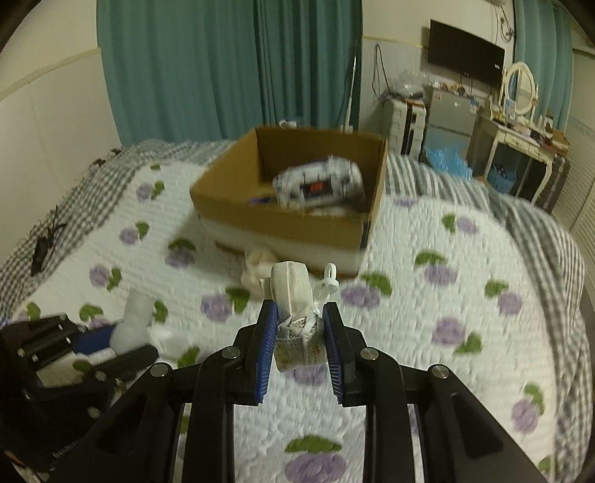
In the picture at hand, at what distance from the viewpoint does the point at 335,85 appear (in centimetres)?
179.4

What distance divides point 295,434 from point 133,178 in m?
0.547

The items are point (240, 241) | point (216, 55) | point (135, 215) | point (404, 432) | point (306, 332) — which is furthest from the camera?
point (216, 55)

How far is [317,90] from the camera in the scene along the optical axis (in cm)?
184.2

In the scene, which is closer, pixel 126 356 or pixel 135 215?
pixel 126 356

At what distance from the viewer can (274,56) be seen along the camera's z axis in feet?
5.480

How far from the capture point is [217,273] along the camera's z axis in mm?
324

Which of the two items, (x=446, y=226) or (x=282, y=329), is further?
(x=446, y=226)

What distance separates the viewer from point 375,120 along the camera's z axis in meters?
1.859

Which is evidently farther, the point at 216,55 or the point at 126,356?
the point at 216,55

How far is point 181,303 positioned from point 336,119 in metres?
2.174

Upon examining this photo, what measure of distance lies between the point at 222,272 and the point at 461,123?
1894 millimetres

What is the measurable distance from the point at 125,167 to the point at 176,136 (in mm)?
850

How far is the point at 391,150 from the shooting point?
5.360ft

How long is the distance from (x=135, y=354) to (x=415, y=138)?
188.9 centimetres

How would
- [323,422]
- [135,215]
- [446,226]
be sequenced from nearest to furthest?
[323,422], [446,226], [135,215]

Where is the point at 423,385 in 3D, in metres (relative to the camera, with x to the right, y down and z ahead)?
(0.043, 0.049, 0.062)

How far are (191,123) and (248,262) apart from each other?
51.50 inches

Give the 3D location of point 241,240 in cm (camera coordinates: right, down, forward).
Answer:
(-7.0, -0.1, 29.4)

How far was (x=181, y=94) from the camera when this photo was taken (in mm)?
1037

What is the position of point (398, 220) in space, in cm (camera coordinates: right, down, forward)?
(15.9, -3.4, 35.4)

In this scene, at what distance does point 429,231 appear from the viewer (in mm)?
327

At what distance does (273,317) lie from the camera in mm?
104
